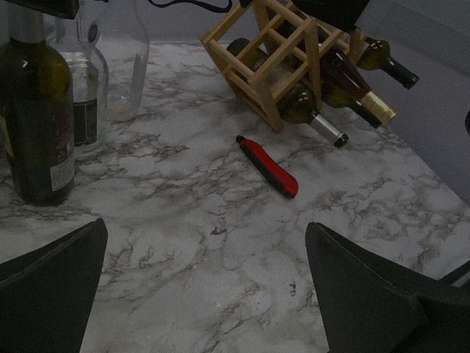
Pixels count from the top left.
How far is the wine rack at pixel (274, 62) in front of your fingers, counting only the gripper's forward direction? 37.0 cm or so.
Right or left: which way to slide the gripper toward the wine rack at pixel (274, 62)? For the wine rack at pixel (274, 62), it's right.
